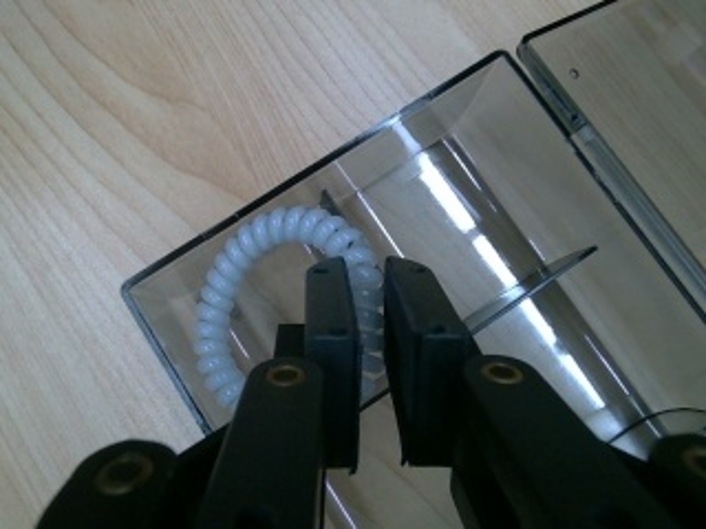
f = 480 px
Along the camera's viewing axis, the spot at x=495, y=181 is 176 millimetres out.
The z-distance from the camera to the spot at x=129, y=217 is 167 millimetres.
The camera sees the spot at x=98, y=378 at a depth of 158 millimetres.
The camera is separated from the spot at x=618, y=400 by 167 millimetres.
